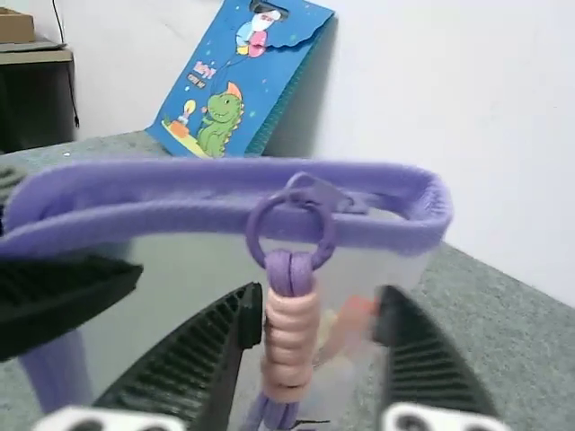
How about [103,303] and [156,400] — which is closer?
[156,400]

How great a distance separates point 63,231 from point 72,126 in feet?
4.075

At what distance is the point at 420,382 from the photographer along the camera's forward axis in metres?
0.093

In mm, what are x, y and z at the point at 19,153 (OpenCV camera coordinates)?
(-372, -83, 544)

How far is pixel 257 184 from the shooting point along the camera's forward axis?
4.69 inches

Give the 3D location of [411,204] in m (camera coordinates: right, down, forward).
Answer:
(0.038, -0.004, 0.136)

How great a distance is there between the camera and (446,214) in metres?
0.125

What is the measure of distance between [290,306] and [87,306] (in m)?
0.055

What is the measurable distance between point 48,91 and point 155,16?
0.625 meters

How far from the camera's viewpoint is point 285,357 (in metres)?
0.123

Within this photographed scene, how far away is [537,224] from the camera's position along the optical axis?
0.421m

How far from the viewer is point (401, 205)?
13.5 cm

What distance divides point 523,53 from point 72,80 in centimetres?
107.7

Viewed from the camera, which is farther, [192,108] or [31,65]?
[31,65]

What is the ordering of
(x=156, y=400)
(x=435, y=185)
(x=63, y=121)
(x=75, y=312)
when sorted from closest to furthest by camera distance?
(x=156, y=400)
(x=75, y=312)
(x=435, y=185)
(x=63, y=121)

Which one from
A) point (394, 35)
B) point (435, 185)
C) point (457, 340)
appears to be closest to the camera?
point (435, 185)

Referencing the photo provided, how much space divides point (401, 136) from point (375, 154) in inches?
1.75

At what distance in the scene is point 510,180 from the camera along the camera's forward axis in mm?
426

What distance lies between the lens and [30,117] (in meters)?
1.200

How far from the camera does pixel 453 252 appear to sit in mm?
480

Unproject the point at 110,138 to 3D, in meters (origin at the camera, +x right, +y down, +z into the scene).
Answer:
(-0.280, -0.117, 0.613)

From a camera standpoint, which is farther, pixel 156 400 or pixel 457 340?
pixel 457 340

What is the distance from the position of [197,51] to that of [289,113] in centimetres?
16.0
